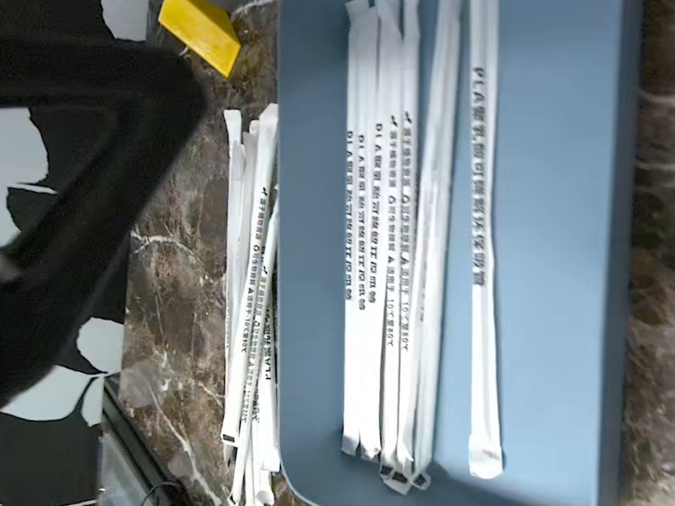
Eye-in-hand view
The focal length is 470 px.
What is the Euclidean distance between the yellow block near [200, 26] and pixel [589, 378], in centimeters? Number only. 37.2
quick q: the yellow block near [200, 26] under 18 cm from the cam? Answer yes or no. No
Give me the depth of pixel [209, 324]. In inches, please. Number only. 17.6
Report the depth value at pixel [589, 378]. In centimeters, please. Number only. 16.7
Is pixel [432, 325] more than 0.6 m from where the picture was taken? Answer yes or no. No
